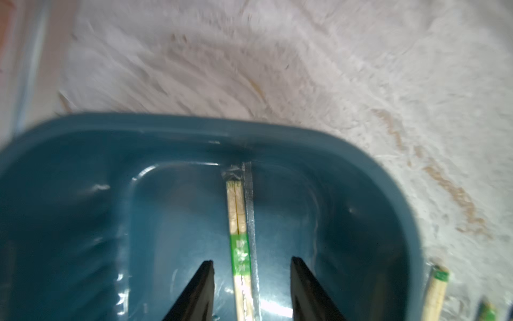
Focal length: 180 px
finger alignment to the shallow dark teal plastic tray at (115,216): Left: 3.7 in / up: 0.1 in
end effector approach distance the shallow dark teal plastic tray: 1.3 in
